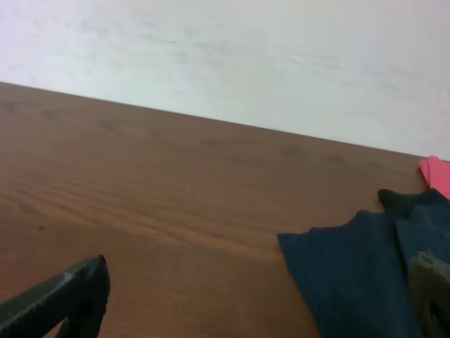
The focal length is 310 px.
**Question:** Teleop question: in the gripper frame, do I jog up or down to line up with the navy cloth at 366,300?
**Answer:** down

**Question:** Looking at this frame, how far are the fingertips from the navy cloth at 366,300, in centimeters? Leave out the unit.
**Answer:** 23.6

